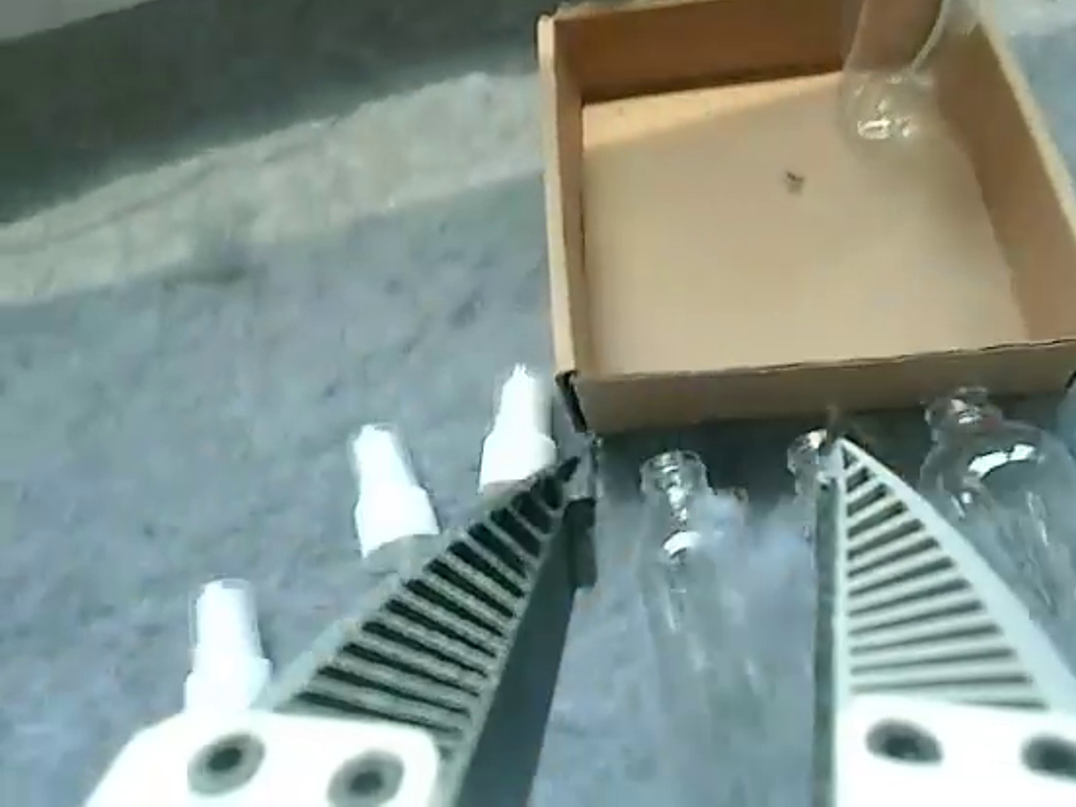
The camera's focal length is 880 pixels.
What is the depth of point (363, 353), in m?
0.301
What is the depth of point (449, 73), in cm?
36.6
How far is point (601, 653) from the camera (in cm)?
24.3
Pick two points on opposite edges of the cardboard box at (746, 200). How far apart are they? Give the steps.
True size ≈ 15.4 cm
Edge pixels: (548, 219), (1064, 170)
Size in pixels = √((1064 − 548)² + (219 − 170)²) = 518 px
